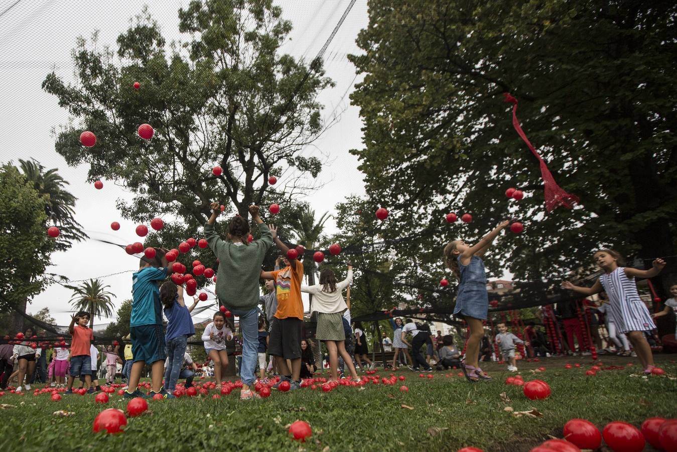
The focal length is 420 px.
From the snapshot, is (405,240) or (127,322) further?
(127,322)

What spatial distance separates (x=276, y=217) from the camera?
642 inches

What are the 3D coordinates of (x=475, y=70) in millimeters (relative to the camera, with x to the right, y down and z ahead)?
(3755, -4257, 11445)

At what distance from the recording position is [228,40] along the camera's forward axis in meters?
14.5

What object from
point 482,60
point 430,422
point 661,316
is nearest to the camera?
point 430,422

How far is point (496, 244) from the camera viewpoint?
34.3ft

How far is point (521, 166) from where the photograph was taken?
10.7 m

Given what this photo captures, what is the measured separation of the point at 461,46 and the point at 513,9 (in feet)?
4.75

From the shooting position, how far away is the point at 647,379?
451 cm

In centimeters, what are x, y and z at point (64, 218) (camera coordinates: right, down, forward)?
(-750, -21, 1143)

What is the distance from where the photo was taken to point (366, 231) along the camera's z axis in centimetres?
1323

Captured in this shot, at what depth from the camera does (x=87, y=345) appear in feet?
28.4

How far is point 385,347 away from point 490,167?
1859cm

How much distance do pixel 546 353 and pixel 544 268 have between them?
7.55m

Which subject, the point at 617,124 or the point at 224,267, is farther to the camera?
the point at 617,124

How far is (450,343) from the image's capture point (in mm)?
13422

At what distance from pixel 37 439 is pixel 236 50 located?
14751 millimetres

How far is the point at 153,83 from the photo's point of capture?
45.8ft

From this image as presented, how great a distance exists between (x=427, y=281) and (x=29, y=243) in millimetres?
17725

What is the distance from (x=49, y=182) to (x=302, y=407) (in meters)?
25.3

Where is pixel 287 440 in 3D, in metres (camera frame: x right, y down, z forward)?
(-0.29, 1.22, 2.38)

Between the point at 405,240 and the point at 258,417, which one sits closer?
the point at 258,417

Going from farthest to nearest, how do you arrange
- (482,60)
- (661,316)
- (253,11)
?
(253,11), (482,60), (661,316)
